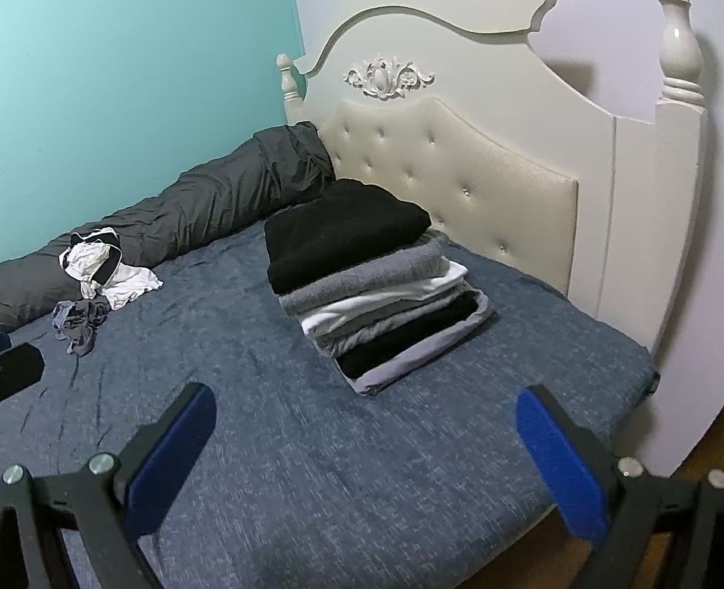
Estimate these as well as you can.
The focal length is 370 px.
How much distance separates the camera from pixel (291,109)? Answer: Approx. 136.6 centimeters.
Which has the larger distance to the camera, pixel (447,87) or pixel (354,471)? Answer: Pixel (447,87).
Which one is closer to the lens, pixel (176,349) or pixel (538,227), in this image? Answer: Pixel (538,227).
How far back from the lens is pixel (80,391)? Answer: Approx. 64.0 centimeters.
